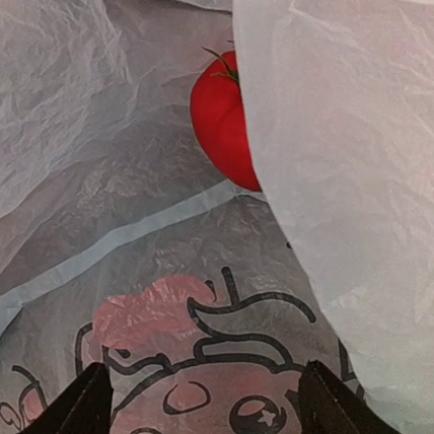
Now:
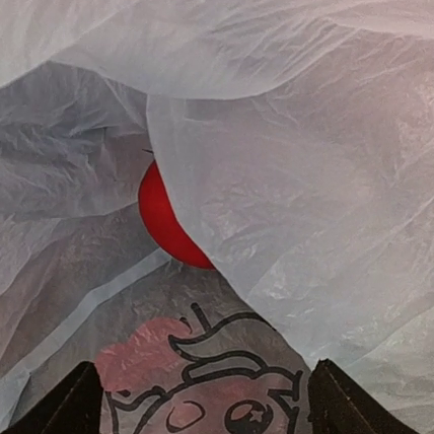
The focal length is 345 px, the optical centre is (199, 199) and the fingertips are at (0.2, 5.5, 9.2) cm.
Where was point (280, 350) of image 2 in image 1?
[310, 347]
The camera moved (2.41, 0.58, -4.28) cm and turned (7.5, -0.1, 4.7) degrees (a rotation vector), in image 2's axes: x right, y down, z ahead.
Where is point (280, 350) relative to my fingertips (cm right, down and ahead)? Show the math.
Match in image 1: (310, 347)
Lens distortion: too large to triangulate
Depth ~ 17.6 cm
Right of the camera ~ 4.5 cm
Down from the camera ~ 8.4 cm
From the fingertips = (right, down, depth) - fingertips = (4.5, 8.4, 17.6) - (0.2, 5.5, 9.2) = (4.3, 2.9, 8.4) cm
Would the fingertips close on that exact spot? no
